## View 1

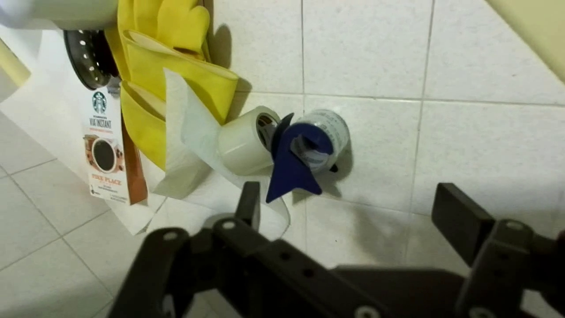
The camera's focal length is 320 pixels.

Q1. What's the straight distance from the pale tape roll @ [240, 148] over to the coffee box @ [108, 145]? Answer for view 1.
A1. 23.9 cm

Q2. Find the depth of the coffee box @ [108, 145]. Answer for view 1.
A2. 43.9 cm

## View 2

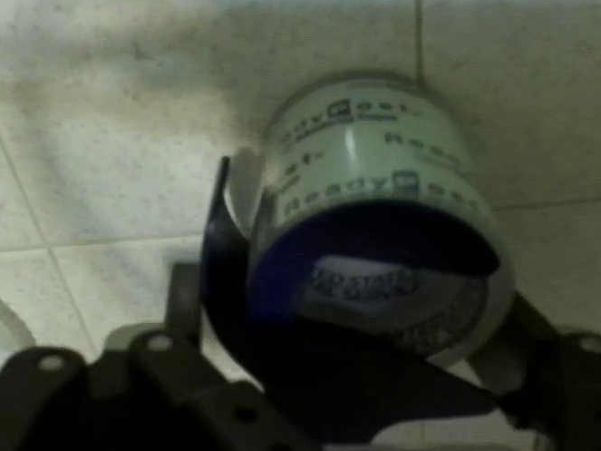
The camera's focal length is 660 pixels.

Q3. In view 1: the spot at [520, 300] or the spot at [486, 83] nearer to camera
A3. the spot at [520, 300]

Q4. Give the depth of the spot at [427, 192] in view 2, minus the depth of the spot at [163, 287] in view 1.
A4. 3.5 cm

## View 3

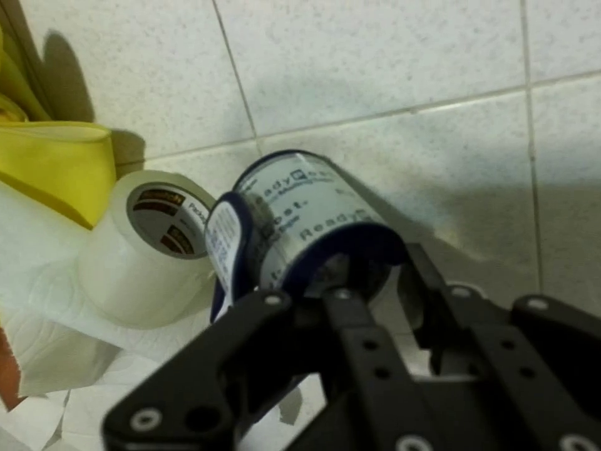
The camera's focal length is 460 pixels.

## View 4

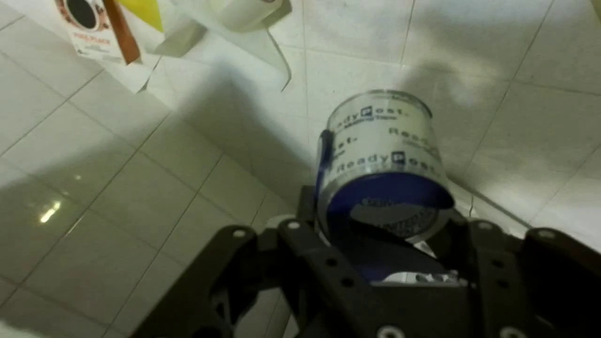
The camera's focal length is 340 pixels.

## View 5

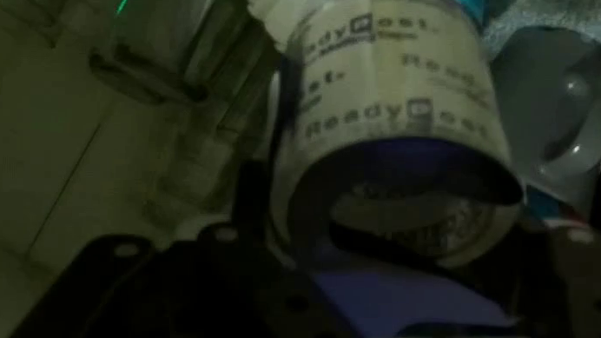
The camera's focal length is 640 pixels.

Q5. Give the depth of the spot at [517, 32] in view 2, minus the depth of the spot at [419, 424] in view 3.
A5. 8.2 cm

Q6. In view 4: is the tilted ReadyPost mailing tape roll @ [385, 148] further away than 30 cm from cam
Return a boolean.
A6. false

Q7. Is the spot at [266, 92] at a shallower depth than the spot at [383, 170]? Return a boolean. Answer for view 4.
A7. false

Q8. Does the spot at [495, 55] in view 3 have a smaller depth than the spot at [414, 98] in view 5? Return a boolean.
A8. false

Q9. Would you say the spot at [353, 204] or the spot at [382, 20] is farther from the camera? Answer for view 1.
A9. the spot at [353, 204]

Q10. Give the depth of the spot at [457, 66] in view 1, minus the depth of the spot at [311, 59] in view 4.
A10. -14.5 cm

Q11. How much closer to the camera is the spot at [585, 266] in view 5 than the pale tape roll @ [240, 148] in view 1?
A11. 18.6 cm

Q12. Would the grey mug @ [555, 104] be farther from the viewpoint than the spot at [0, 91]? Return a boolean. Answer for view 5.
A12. false

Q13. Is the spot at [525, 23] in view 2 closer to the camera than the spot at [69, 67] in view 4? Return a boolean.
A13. true

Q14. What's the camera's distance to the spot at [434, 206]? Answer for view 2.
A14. 11.9 cm

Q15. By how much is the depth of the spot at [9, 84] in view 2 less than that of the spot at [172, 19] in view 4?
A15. 18.4 cm

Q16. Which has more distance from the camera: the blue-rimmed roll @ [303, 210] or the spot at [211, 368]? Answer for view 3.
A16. the blue-rimmed roll @ [303, 210]

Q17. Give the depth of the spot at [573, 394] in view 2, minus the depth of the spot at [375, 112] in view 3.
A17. -7.6 cm

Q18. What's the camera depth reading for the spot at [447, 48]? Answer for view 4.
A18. 33.9 cm

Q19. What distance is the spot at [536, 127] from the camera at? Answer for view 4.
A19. 37.2 cm

